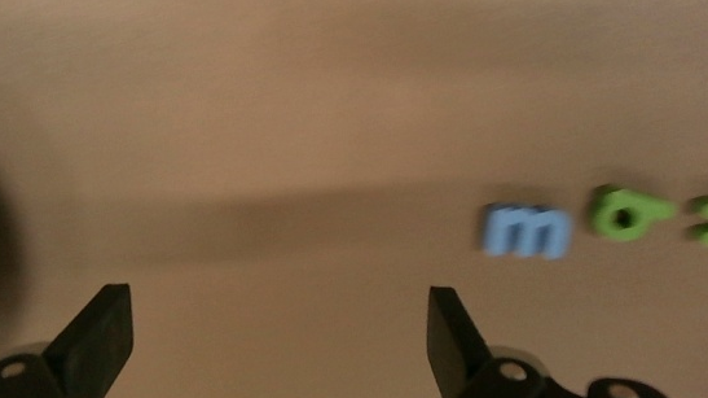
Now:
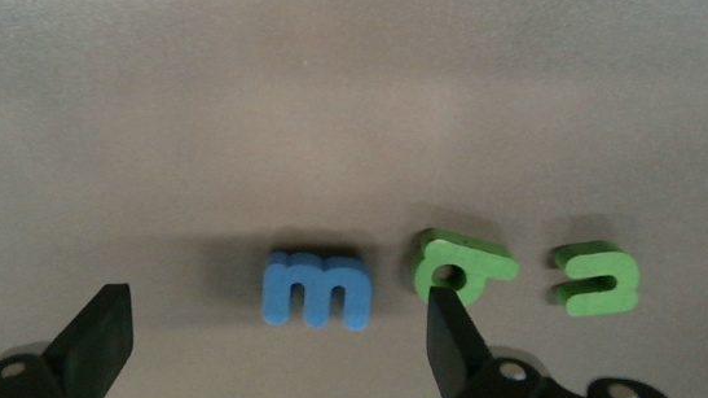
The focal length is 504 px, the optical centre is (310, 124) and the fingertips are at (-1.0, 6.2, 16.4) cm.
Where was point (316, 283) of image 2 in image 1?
[528, 223]
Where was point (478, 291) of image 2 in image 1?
[642, 228]
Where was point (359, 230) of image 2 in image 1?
[557, 185]
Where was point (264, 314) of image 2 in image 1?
[488, 246]
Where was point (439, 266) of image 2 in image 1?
[614, 211]
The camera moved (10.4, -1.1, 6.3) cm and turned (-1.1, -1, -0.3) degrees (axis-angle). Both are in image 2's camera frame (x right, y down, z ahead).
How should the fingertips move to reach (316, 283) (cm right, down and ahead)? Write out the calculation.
In image 1: (528, 223)
Lens distortion: small
Corrected for the turn = (528, 223) rotated by (1.1, 1, 0.3) degrees = (537, 215)
Parallax in x = 537 - 316 = 221 px
Pixels from centre = 537 - 310 = 227 px
Depth = (focal length · move right - pixels from centre · move ahead) / parallax = (504 · 10.4 - 227 · 6.3) / 221 = (5241.6 - 1430.1) / 221 = 3811.5 / 221 = 17.2 cm
Right of the camera = (x - centre x) · depth / focal length = (316 - 310) · 17.2 / 504 = 0.2 cm
Down from the camera = (y - centre y) · depth / focal length = (283 - 124) · 17.2 / 504 = 5.4 cm
Offset = (right, down, depth) - fingertips = (0.2, 5.4, 17.2) - (-1.0, 6.2, 16.4) = (1.2, -0.8, 0.8) cm
Between the fingers? maybe
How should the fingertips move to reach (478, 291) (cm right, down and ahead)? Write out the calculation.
In image 1: (642, 228)
Lens distortion: small
Corrected for the turn = (642, 228) rotated by (1.1, 1, 0.3) degrees = (653, 221)
Parallax in x = 653 - 478 = 175 px
Pixels from centre = 653 - 310 = 343 px
Depth = (focal length · move right - pixels from centre · move ahead) / parallax = (504 · 10.4 - 343 · 6.3) / 175 = (5241.6 - 2160.9) / 175 = 3080.7 / 175 = 17.6 cm
Right of the camera = (x - centre x) · depth / focal length = (478 - 310) · 17.6 / 504 = 5.9 cm
Down from the camera = (y - centre y) · depth / focal length = (291 - 124) · 17.6 / 504 = 5.8 cm
Offset = (right, down, depth) - fingertips = (5.9, 5.8, 17.6) - (-1.0, 6.2, 16.4) = (6.9, -0.4, 1.2) cm
Between the fingers? no
